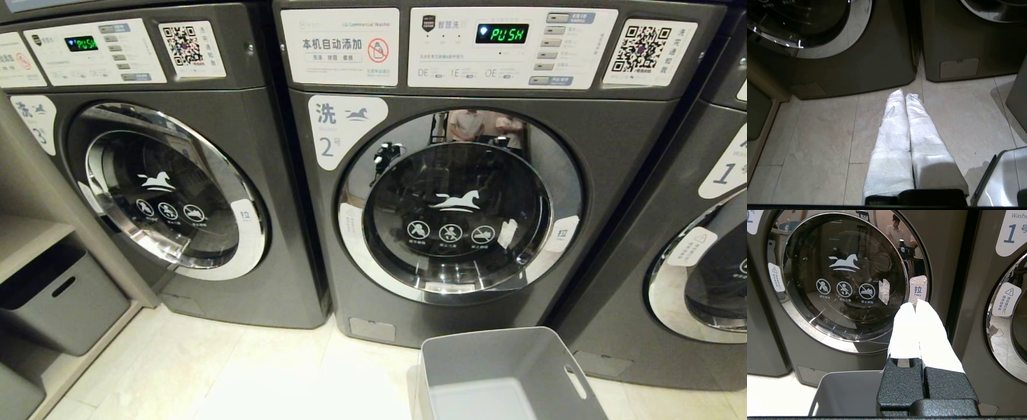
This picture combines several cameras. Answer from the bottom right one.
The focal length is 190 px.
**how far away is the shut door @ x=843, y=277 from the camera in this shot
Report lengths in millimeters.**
610 millimeters.

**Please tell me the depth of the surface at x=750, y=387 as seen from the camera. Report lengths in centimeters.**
97.7 centimeters.

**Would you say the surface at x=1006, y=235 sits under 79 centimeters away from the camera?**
Yes.

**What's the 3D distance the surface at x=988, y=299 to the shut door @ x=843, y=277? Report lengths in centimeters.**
43.7 centimeters.

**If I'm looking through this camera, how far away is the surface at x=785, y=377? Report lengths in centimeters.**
102.4 centimeters.

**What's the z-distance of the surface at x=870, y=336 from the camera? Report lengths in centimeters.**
68.9 centimeters.

